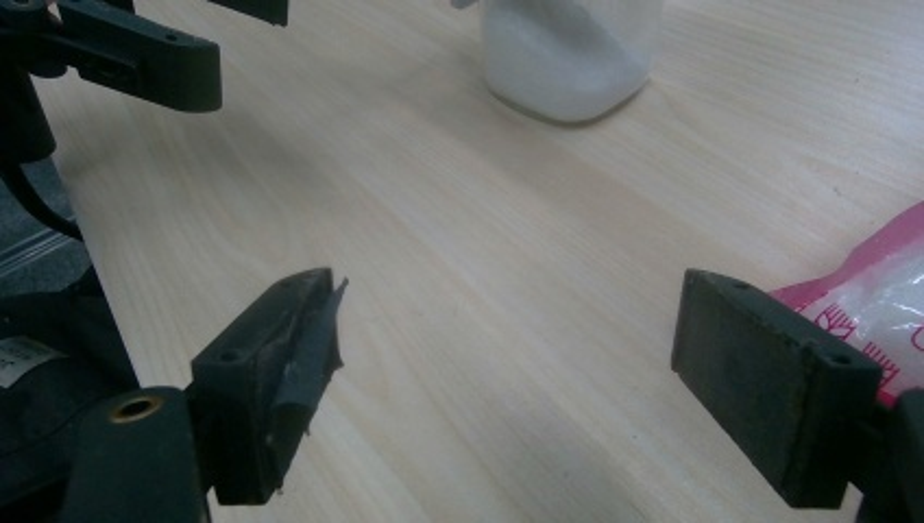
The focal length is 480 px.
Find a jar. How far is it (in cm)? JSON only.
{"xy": [565, 55], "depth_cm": 20.1}
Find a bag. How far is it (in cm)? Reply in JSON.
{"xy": [872, 295], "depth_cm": 12.1}
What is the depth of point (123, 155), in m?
0.246
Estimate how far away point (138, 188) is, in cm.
22.9
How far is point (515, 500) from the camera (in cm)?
13.0
